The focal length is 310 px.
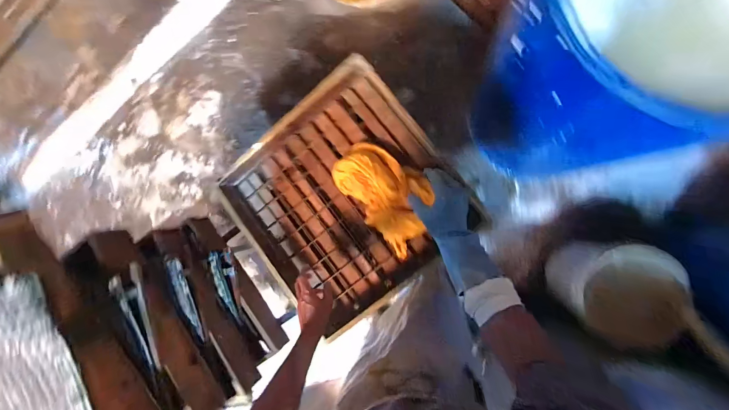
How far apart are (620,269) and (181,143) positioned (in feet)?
6.747

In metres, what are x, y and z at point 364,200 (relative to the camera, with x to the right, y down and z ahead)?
(0.001, -0.013, 0.847)

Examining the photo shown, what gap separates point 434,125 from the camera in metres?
1.547

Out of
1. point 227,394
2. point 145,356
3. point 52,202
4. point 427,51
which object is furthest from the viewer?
point 52,202

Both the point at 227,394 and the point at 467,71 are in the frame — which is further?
the point at 467,71

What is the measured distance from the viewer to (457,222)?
66.4 centimetres

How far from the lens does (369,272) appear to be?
877mm

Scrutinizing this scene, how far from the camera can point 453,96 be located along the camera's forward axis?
1.617 m

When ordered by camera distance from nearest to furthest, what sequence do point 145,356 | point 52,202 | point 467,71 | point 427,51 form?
point 145,356 < point 467,71 < point 427,51 < point 52,202

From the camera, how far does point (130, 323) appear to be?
0.689m

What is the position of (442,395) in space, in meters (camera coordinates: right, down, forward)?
(0.153, 0.373, 0.601)

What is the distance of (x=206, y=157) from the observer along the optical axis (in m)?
1.705

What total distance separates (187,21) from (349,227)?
187.3cm

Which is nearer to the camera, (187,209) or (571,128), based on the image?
(571,128)

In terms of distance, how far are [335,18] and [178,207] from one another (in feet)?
4.388

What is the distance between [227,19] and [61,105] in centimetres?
132.5

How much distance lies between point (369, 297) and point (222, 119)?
4.312 ft

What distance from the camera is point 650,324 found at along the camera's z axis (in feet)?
3.334

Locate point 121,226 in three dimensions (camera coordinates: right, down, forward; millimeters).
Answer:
(-1416, 125, 1795)

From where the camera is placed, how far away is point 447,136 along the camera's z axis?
1.500 metres

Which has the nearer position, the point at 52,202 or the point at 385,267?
the point at 385,267

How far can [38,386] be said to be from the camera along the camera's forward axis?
56.3 centimetres

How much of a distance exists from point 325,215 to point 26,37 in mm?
2355
